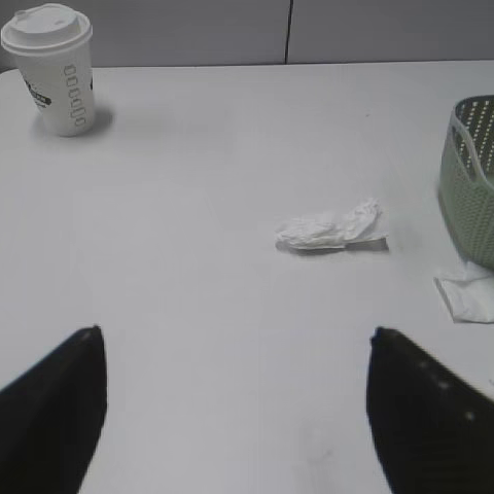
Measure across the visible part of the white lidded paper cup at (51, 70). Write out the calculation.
Real size ≈ 7.6 cm
Endpoints: (25, 85), (89, 50)
Size in pixels = √((89 − 25)² + (85 − 50)²) = 73 px
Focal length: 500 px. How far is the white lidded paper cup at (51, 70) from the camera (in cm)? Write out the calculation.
Distance = focal length × real size / size in pixels = 500 × 7.6 / 73 = 52.1 cm
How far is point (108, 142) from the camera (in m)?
0.571
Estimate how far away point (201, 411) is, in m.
0.353
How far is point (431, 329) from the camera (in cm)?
40.1
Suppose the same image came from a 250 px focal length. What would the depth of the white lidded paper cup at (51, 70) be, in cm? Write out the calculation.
Distance = focal length × real size / size in pixels = 250 × 7.6 / 73 = 26.0 cm
